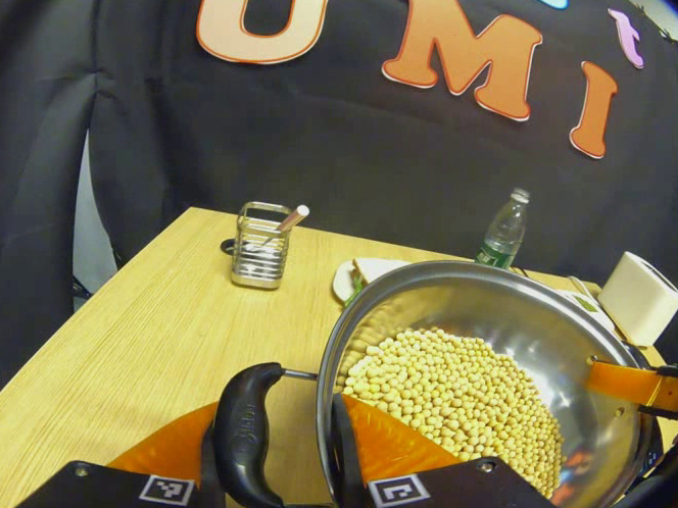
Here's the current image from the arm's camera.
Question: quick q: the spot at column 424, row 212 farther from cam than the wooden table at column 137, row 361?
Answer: yep

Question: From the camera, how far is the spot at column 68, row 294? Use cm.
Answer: 58.6 cm

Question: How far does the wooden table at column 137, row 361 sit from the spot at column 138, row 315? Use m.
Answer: 0.077 m

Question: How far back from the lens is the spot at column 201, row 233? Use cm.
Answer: 53.4 cm

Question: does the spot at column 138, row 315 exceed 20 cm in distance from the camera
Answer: yep

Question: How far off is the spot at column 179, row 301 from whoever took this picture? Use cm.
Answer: 36.1 cm

